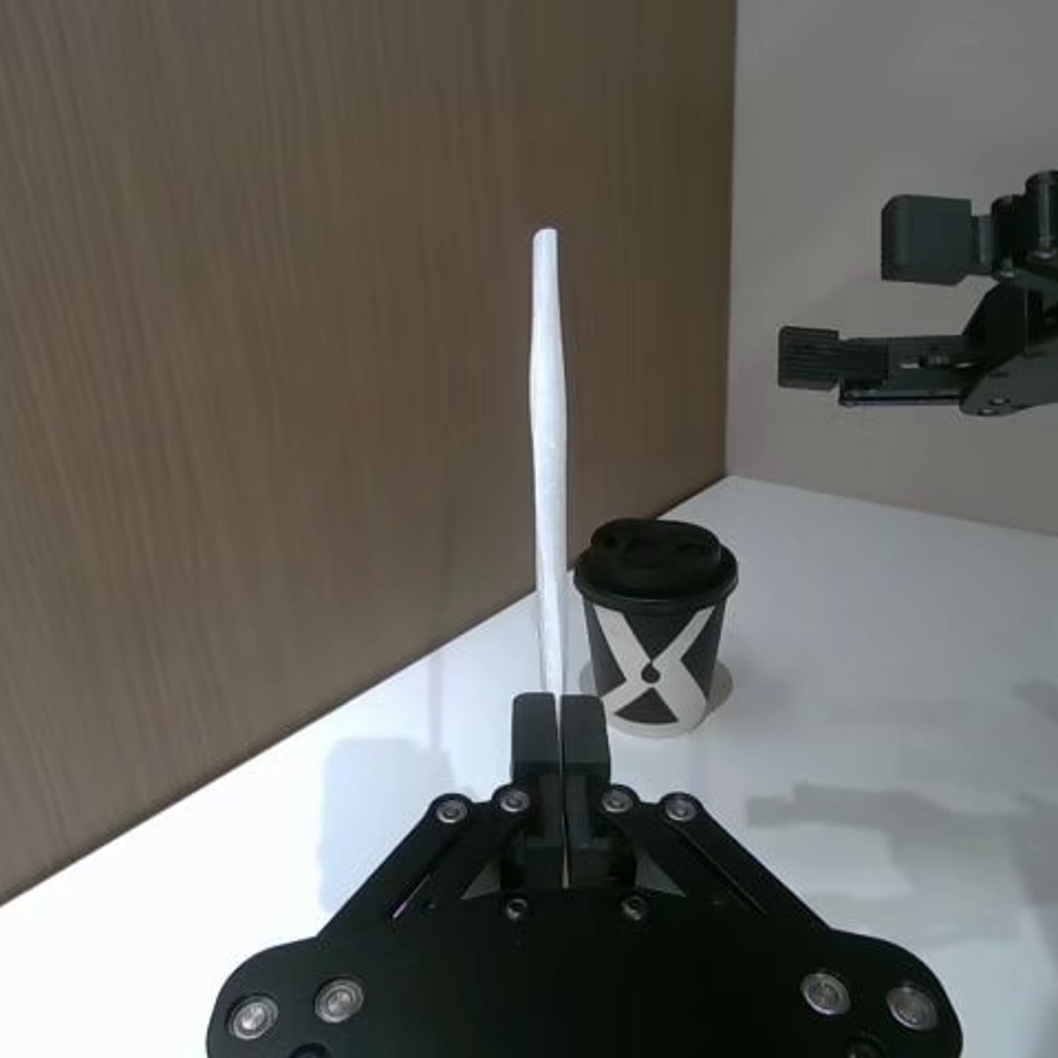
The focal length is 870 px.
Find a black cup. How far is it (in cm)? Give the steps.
Position in the image: (655, 583)
Edge pixels: (620, 728), (668, 521)
Span in the image = √((668 - 620)² + (728 - 521)²) = 212 px
Actual span ≈ 12.1 cm
Distance = focal length × actual span / span in the image = 870 × 12.1 / 212 = 49.7 cm
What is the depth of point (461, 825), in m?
0.151
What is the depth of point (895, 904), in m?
0.377
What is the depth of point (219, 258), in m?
0.421
